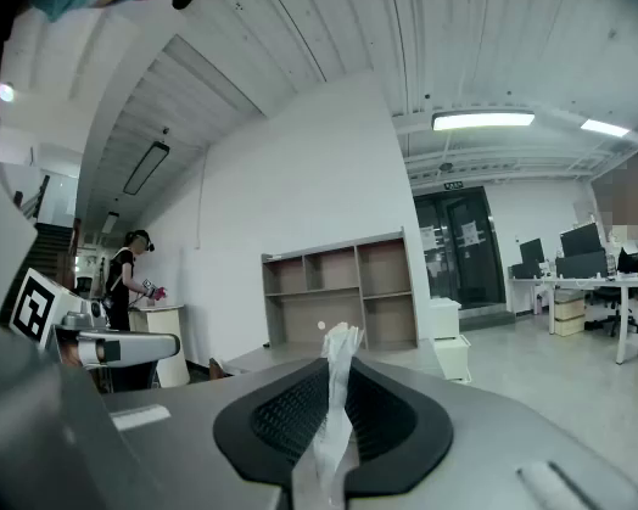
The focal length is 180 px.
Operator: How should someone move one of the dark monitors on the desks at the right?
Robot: Unplug its cables first, then hold it by the frame or stand without pressing on the screen.
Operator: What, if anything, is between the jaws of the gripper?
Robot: The gripper is holding a thin, wrinkled, whitish strip that looks like paper or tissue.
Operator: Depth reading at the thin wrinkled strip at (x=341, y=357)? (in metres)
Robot: 0.094
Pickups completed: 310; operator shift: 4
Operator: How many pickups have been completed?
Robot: 310 pickups
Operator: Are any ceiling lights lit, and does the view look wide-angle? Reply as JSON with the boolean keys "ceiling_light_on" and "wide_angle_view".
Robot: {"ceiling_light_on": true, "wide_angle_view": true}
